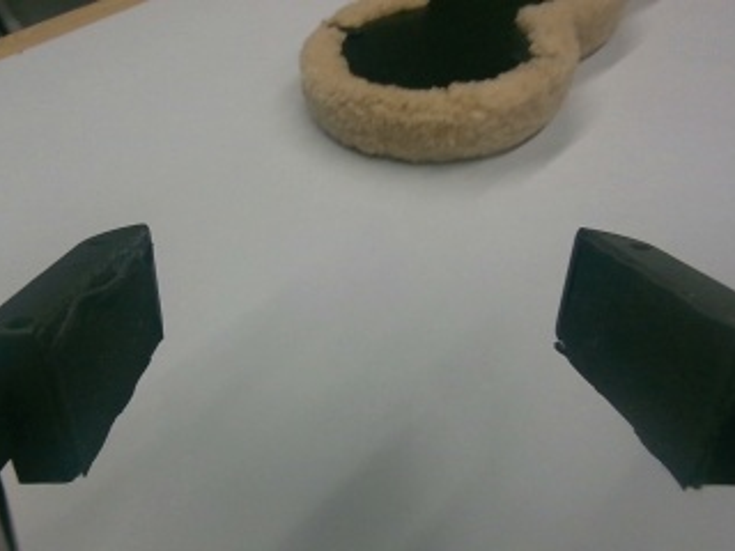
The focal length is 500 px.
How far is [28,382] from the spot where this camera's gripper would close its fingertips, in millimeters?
64

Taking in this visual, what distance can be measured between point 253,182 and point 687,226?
6.90 inches

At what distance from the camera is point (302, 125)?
252 millimetres

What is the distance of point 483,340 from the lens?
0.166 m

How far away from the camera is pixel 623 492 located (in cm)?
13.5

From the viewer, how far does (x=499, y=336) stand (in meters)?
0.167

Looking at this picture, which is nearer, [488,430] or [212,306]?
[488,430]

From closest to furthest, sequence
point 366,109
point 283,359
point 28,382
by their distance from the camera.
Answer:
point 28,382 → point 283,359 → point 366,109

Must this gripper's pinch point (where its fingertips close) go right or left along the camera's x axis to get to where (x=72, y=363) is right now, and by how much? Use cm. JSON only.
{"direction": "left", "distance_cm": 3.7}

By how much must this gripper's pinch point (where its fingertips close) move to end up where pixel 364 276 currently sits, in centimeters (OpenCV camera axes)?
(0.3, 0.5, 7.8)

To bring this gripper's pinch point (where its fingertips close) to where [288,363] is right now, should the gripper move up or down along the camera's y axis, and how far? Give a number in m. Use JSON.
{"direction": "down", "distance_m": 0.034}

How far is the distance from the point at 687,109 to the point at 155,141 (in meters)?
0.259

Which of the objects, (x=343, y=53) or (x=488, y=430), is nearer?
(x=488, y=430)

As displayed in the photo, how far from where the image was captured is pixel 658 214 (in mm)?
200

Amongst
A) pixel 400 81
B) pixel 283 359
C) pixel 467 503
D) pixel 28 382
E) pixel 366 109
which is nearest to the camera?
pixel 28 382

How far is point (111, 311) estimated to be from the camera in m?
0.077

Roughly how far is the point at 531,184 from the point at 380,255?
74mm

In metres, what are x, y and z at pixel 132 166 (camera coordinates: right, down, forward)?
(-0.116, -0.054, 0.237)

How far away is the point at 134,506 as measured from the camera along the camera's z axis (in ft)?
0.440

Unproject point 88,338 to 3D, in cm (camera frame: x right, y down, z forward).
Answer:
(-4.2, 1.0, 7.1)

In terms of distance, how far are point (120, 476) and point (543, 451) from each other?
0.121 meters

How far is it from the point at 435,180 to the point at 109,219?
145 millimetres

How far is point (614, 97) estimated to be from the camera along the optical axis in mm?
253

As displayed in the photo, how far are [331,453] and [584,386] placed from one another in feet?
0.257

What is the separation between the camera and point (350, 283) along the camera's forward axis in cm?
18.4

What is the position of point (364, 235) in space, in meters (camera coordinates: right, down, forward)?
(-0.002, -0.016, 0.200)

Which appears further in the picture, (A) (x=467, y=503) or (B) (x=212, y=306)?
(B) (x=212, y=306)
